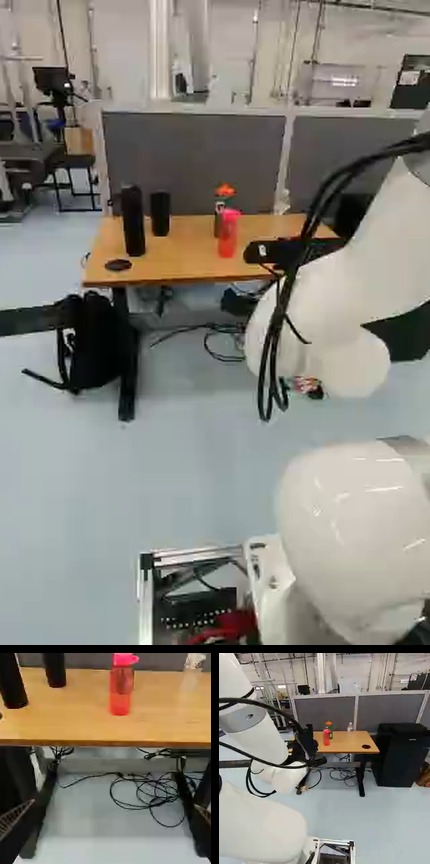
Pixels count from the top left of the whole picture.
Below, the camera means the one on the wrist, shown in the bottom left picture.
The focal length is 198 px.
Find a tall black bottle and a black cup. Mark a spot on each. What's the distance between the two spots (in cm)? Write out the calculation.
Tall black bottle: pixel (2, 664), depth ≈ 54.4 cm
Black cup: pixel (52, 660), depth ≈ 70.2 cm
Gap in the image plane ≈ 12.8 cm
Depth gap = 70.2 - 54.4 = 15.8 cm
Straight-line distance = sqrt(gap in the image plane^2 + depth gap^2) = sqrt(12.8^2 + 15.8^2) = 20.3 cm
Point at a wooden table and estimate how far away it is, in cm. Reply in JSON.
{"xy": [64, 728], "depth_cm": 55.2}
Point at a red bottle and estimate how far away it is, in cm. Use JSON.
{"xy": [120, 693], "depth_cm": 56.8}
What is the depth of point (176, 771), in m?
1.404
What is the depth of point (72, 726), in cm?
56.0
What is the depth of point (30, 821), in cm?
17.0
